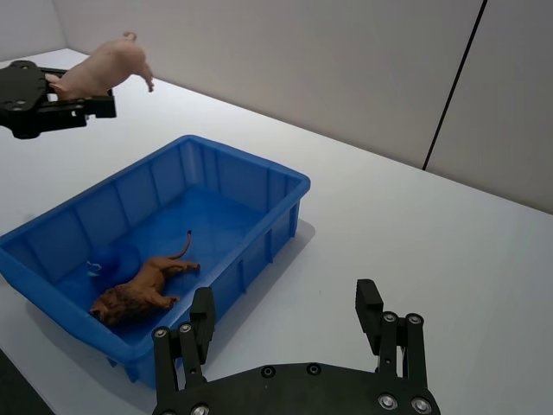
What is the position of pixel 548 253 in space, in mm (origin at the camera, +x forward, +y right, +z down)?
(391, 317, 53)

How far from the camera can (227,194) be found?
1.442 ft

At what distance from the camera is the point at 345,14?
1.565ft

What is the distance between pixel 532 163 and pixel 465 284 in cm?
21.2

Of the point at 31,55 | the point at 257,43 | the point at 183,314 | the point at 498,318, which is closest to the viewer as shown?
the point at 183,314

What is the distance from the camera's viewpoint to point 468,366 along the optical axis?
0.285 metres

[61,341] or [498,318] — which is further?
[498,318]

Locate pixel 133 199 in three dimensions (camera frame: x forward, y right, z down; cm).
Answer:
(37.9, -15.8, -1.0)

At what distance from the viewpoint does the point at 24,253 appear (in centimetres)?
29.3

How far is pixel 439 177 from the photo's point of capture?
50.3 centimetres

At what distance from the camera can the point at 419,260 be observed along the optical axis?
37.7 centimetres

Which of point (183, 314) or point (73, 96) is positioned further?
point (73, 96)

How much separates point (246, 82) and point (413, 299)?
1.593ft

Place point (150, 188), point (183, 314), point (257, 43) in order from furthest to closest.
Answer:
point (257, 43)
point (150, 188)
point (183, 314)

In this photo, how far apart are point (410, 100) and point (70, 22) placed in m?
0.881

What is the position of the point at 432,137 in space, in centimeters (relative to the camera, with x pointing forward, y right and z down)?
(49.6, 23.1, -10.3)

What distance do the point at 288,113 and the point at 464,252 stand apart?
37.4cm

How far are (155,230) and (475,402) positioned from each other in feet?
1.132

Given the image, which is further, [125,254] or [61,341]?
[125,254]

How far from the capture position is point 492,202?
461 mm

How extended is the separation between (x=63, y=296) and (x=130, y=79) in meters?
0.645

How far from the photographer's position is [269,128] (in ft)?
1.977

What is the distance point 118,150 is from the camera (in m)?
0.538
